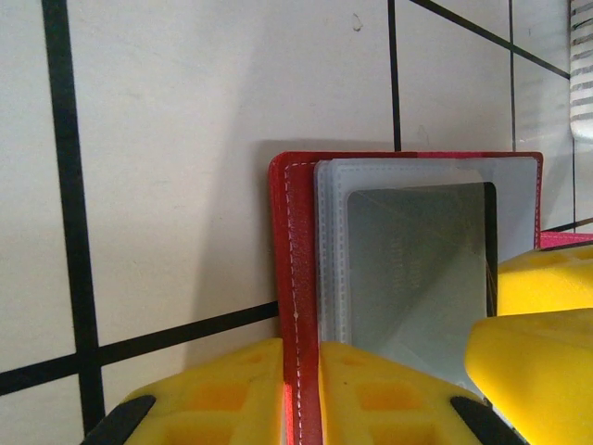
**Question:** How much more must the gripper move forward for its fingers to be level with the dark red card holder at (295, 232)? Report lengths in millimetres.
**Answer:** 12

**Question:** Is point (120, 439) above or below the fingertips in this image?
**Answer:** below

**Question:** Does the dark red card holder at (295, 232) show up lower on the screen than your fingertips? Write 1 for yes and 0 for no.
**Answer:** 0

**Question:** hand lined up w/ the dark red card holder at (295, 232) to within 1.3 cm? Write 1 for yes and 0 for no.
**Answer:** 0

